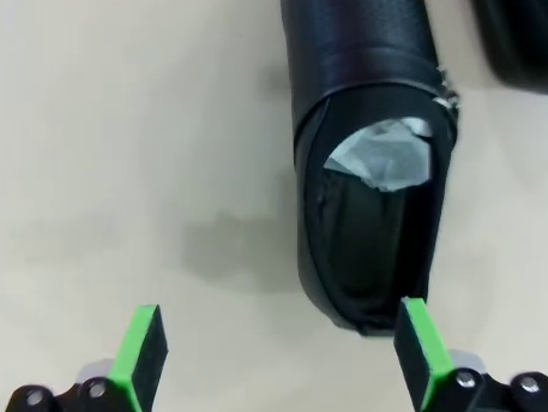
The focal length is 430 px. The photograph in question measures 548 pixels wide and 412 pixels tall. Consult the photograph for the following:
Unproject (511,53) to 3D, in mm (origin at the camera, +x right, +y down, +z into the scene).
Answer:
(146, -92, 228)

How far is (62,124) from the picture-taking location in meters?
0.253

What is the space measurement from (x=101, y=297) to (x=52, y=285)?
0.038m

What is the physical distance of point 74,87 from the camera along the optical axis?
0.817 feet

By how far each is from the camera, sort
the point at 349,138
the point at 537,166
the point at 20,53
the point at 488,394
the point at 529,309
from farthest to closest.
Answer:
the point at 529,309, the point at 537,166, the point at 20,53, the point at 349,138, the point at 488,394

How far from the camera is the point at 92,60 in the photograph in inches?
9.71

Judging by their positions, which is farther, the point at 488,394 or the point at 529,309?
the point at 529,309

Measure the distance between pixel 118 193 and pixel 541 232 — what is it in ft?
1.021

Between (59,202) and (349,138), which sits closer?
(349,138)

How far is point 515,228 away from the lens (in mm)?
293

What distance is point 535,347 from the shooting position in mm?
319

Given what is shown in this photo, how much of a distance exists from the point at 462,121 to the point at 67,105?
0.260 meters

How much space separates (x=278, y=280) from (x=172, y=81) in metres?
0.145

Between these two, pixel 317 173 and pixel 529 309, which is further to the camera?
pixel 529 309

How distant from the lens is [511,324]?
31.1 centimetres

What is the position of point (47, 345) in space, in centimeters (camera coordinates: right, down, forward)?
(-16.9, 10.5, 28.4)

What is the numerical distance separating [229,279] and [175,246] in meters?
0.041

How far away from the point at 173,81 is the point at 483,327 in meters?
0.291

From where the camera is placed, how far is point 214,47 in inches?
9.88

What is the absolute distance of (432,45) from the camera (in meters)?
0.204

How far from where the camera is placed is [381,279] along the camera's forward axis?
0.230 m

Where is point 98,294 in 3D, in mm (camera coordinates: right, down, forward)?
(-120, 62, 279)

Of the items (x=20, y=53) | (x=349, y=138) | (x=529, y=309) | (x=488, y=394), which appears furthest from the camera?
(x=529, y=309)
